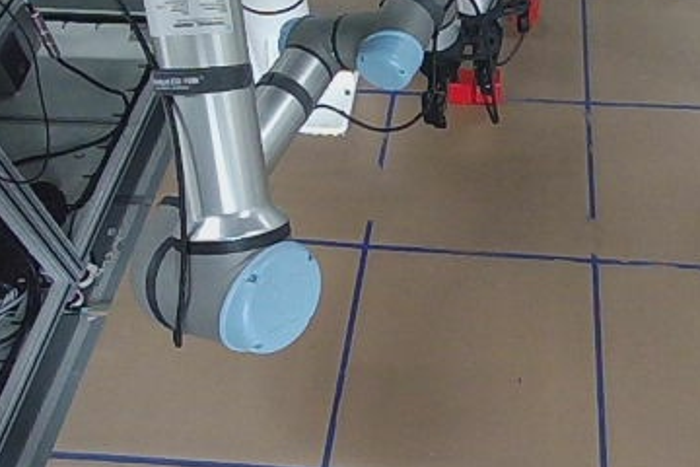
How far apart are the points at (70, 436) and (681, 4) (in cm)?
150.3
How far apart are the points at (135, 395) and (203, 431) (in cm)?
12.7
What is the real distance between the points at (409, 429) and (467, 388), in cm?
10.8
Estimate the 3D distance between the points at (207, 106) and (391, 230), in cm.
63.3
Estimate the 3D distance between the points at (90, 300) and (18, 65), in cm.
100.7
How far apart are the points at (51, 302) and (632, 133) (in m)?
1.672
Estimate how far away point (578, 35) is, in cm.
158.6
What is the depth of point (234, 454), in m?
1.037
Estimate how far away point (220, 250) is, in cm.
68.3
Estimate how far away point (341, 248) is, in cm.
125.4
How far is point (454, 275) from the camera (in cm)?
122.2
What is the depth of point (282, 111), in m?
0.904
